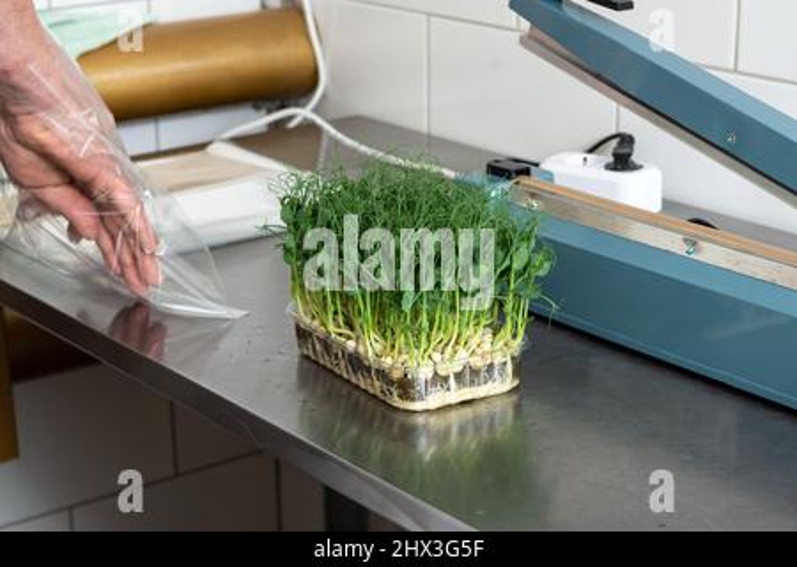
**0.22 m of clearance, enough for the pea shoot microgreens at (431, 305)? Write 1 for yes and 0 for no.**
1

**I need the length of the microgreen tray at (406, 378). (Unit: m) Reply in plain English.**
From one end to the other, the microgreen tray at (406, 378) is roughly 0.18 m.

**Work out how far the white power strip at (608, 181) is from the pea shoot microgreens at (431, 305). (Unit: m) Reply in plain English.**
The Euclidean distance from the white power strip at (608, 181) to the pea shoot microgreens at (431, 305) measures 0.40 m.

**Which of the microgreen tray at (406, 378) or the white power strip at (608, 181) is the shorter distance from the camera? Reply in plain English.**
Between the microgreen tray at (406, 378) and the white power strip at (608, 181), the lens is nearest to the microgreen tray.

